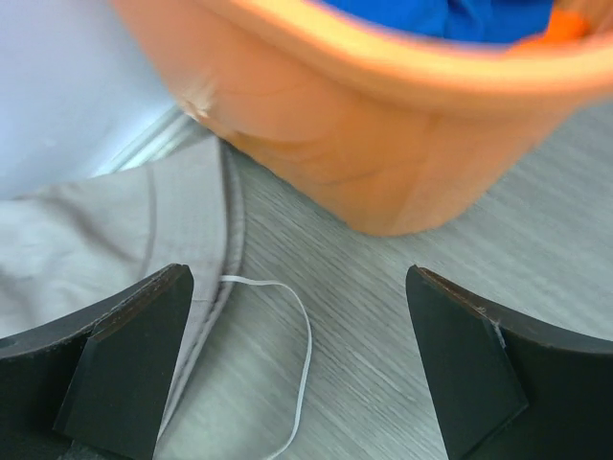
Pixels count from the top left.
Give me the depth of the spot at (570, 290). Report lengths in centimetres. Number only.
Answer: 22.8
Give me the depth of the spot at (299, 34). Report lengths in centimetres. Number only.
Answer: 9.7
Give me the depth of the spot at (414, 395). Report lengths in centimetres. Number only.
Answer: 21.1
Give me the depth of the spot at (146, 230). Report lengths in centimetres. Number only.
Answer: 23.9
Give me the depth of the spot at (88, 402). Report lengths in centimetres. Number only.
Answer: 7.9
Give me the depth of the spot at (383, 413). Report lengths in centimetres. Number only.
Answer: 20.8
